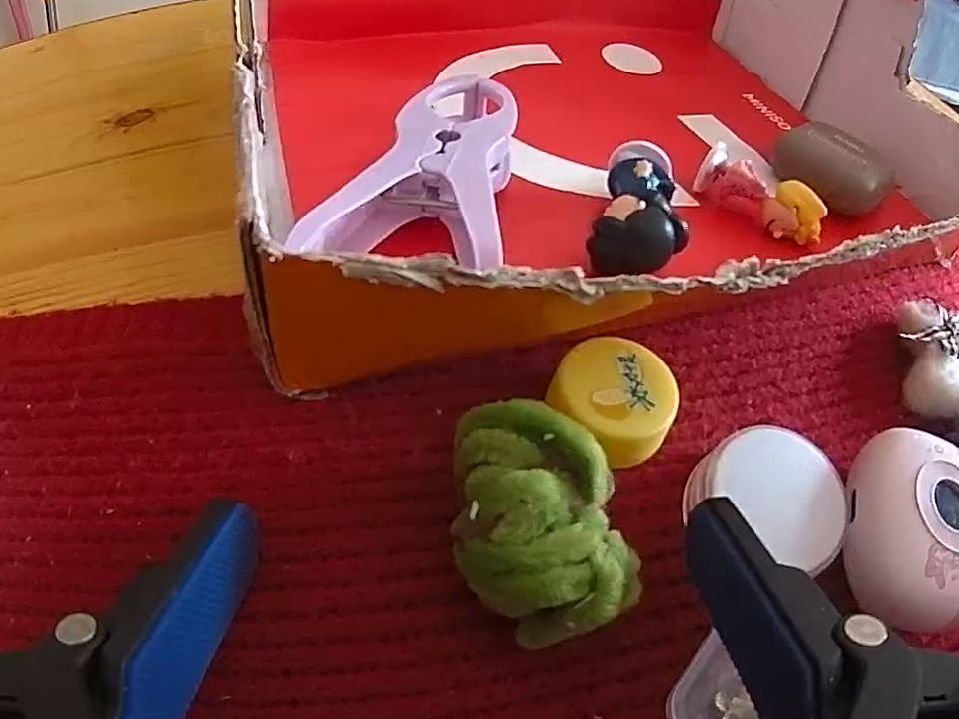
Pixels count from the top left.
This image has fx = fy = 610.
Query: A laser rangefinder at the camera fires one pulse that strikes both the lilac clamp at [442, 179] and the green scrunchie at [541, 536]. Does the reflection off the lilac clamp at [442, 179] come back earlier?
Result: no
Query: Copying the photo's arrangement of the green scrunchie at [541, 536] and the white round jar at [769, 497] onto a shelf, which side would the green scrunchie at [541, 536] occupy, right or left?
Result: left
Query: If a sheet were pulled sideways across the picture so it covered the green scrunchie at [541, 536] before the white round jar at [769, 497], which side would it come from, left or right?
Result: left
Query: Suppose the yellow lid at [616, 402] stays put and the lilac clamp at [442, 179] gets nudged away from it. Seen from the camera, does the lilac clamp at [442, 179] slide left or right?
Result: left
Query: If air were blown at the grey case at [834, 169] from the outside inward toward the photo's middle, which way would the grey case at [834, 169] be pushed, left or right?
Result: left
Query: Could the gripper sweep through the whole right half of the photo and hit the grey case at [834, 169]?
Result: yes
